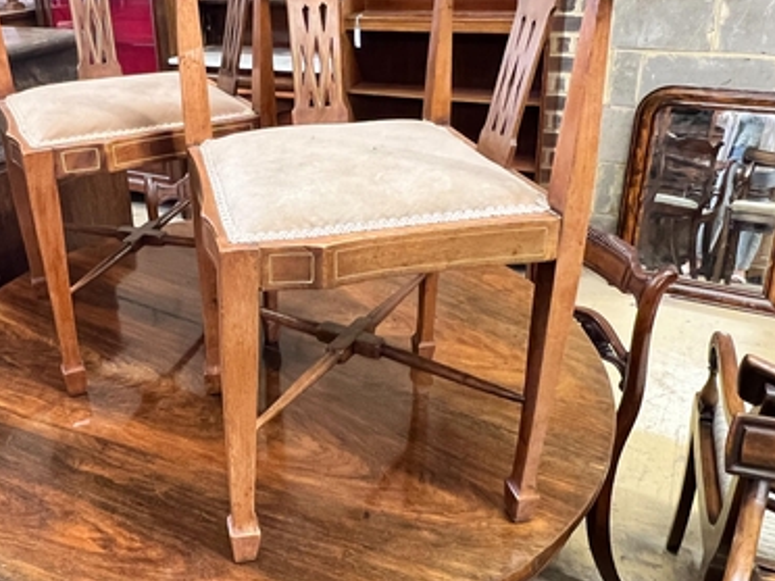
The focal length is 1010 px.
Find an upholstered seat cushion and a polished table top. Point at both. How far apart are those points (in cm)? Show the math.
Upholstered seat cushion: at (355, 182), depth ≈ 133.4 cm
Polished table top: at (315, 461), depth ≈ 158.0 cm
Offset across the image ≈ 43.4 cm
Depth offset = 158.0 - 133.4 = 24.6 cm
Distance = sqrt(offset across the image^2 + depth offset^2) = sqrt(43.4^2 + 24.6^2) = 49.9 cm
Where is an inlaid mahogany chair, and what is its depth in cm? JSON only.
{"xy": [390, 169], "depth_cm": 136.2}
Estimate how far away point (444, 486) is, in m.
1.52
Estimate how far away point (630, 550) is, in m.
2.08
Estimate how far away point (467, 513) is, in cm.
146.4
